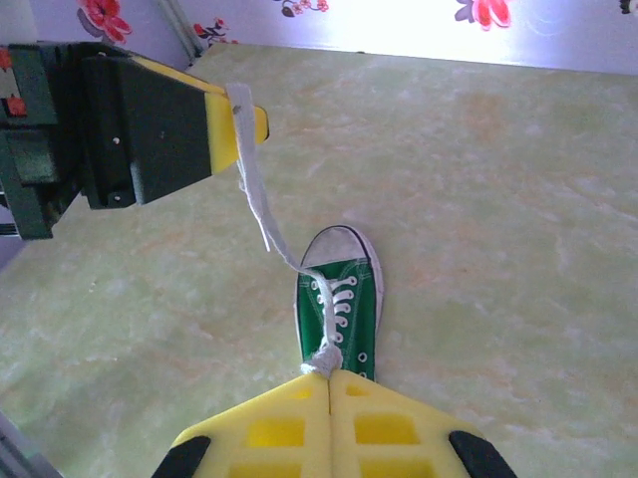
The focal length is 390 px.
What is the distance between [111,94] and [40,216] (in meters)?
0.054

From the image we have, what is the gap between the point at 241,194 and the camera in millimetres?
547

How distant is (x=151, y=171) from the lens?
0.165 meters

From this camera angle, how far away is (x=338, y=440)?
0.202 ft

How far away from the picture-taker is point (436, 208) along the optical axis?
453 mm

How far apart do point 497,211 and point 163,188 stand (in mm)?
372

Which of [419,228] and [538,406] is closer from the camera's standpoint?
[538,406]

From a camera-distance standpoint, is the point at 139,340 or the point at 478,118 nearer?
the point at 139,340

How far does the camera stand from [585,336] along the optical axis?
13.50 inches

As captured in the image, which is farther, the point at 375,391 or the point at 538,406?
the point at 538,406

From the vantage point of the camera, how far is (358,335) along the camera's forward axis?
1.176 ft

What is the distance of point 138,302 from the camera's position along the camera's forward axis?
1.623 feet

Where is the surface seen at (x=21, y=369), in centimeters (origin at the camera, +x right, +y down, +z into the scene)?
(-38.0, 16.5, 48.6)

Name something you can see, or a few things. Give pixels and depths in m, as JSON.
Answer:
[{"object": "table", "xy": [519, 199], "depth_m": 0.430}, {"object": "shoe", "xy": [338, 300], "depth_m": 0.368}]

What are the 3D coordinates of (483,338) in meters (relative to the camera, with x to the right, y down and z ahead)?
(0.153, 0.093, 0.364)

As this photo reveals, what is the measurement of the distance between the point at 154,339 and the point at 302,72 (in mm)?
485

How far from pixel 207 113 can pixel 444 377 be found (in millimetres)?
309

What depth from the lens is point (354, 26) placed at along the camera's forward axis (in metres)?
0.618
